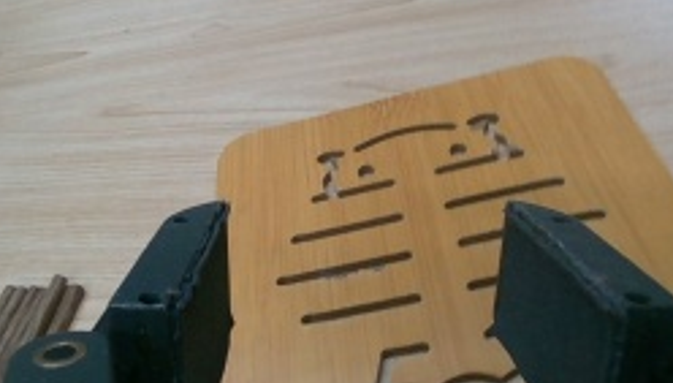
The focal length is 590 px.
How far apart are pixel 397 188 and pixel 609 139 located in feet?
0.221

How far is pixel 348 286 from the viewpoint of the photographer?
0.569 feet

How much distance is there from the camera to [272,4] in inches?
11.85

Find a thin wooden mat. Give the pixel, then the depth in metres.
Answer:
(446,278), 0.168 metres

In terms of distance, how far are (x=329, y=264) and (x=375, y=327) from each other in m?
0.026

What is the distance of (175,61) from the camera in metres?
0.286

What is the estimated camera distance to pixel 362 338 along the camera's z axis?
161mm

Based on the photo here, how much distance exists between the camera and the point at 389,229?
0.184 m

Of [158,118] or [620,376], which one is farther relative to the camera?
[158,118]

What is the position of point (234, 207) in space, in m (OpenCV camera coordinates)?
(-0.036, 0.006, 0.206)

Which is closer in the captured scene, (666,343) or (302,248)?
(666,343)

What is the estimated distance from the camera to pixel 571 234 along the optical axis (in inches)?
3.44

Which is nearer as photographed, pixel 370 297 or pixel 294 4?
pixel 370 297

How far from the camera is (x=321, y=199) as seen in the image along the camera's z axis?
0.199 metres

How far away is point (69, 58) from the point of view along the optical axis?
1.038 ft

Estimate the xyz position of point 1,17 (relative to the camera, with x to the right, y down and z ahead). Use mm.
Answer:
(-218, -113, 377)

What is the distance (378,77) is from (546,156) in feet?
0.260

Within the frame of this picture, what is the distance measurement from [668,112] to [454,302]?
0.097 metres
